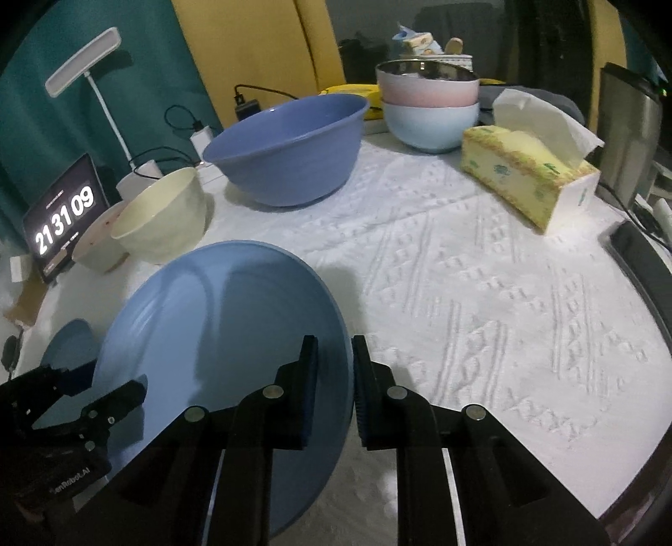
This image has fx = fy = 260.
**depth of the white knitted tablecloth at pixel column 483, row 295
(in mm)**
144 mm or so.

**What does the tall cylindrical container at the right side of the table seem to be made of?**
Metal, probably stainless steel

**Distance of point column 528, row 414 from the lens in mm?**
91 mm, roughly.

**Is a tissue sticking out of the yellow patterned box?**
Yes, a white one

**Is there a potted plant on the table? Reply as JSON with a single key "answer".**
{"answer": "no"}

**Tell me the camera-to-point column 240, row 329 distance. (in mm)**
About 158 mm.

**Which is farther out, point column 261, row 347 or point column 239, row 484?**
Point column 261, row 347 lies farther out.

